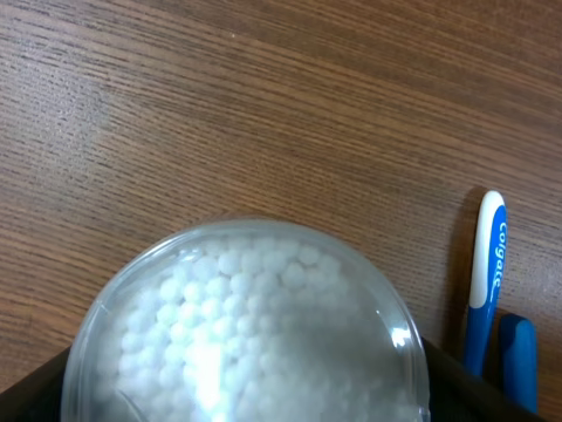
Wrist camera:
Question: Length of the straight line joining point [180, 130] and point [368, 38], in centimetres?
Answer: My estimate is 8.4 cm.

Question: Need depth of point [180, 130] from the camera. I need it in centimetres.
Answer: 14.5 cm, roughly.

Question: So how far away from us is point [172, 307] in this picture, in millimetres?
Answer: Roughly 71 mm from the viewpoint.

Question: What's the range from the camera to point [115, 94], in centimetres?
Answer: The depth is 13.9 cm.

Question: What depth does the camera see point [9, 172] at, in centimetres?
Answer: 13.5 cm, roughly.

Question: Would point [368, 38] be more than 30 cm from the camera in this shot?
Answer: no

